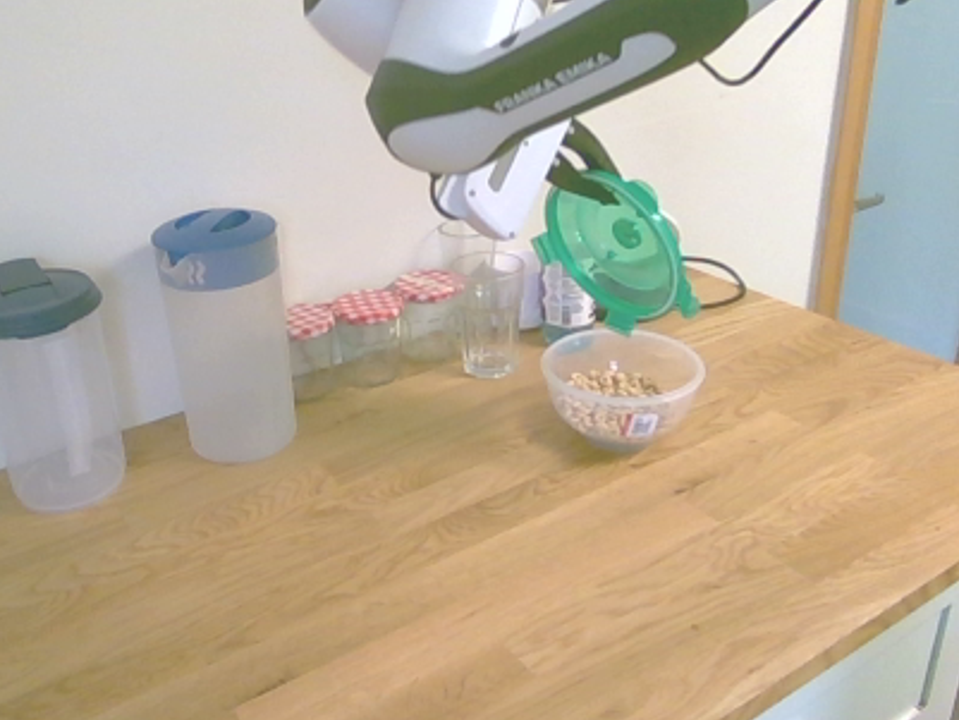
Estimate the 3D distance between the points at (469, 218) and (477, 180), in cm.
3.4
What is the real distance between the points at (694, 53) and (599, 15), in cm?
5.3
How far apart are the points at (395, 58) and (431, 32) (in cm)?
2.7
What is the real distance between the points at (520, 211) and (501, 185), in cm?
3.1
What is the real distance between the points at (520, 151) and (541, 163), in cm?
2.6
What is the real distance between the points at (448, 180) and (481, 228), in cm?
5.1
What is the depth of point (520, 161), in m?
0.78
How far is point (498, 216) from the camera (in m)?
0.78
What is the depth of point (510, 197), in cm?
78.2
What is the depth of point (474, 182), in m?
0.76
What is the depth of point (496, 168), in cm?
77.2
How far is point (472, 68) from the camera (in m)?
0.56
